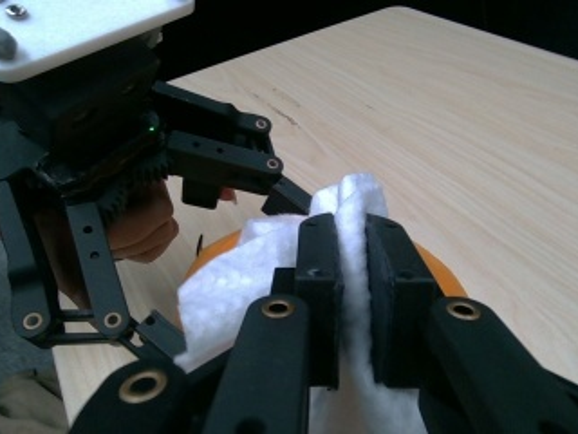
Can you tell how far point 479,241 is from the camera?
~276 mm
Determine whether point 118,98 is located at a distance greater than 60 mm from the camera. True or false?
true
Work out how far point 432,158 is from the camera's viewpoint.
~348 mm
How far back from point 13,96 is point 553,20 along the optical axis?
~1123 mm
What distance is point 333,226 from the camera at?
~94 mm
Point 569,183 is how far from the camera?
~306 mm
